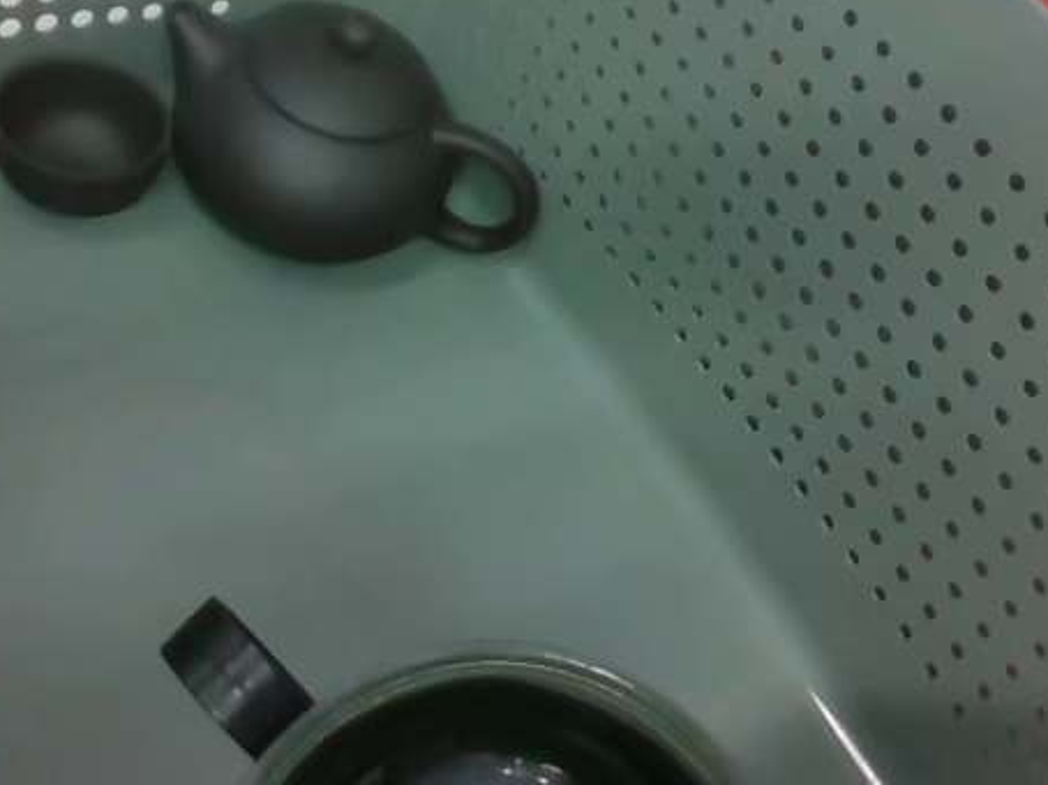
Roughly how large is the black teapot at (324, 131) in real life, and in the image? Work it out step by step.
Actual size: about 8.3 cm
Opposite edges: (174, 131), (474, 131)
Size in pixels = 474 - 174 = 300 px
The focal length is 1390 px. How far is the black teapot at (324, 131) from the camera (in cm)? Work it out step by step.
Distance from the camera = focal length * actual size / size in pixels = 1390 * 8.3 / 300 = 38.5 cm
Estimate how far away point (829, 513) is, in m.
0.341
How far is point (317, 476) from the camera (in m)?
0.351
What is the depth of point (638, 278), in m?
0.377
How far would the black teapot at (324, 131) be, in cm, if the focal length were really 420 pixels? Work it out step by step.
Distance from the camera = focal length * actual size / size in pixels = 420 * 8.3 / 300 = 11.6 cm
